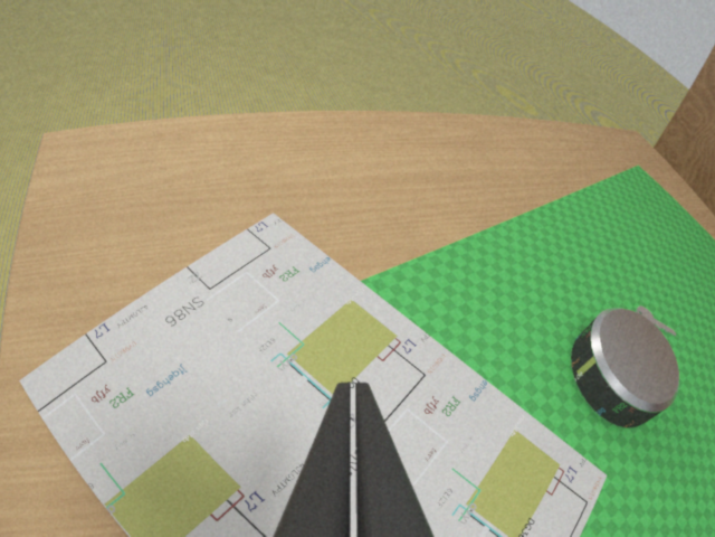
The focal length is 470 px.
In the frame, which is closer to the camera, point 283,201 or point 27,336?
point 27,336

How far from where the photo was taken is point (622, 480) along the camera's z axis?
251 millimetres

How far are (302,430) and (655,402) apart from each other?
0.226 metres

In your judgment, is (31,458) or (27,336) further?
(27,336)

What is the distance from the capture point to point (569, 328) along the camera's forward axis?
32.7 cm

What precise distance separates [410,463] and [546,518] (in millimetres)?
90

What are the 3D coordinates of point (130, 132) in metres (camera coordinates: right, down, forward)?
(-0.203, -0.122, 0.370)

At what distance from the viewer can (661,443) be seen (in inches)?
10.80

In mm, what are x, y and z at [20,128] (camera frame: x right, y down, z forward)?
(-1167, -491, 1269)

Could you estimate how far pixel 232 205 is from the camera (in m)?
0.337

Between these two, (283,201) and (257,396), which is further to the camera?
(283,201)

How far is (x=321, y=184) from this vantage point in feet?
1.223

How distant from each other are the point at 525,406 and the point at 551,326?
7.6 centimetres

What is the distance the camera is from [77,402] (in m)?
0.215

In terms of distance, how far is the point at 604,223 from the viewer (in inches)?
17.01

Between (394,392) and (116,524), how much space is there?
170 millimetres

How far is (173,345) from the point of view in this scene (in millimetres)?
252
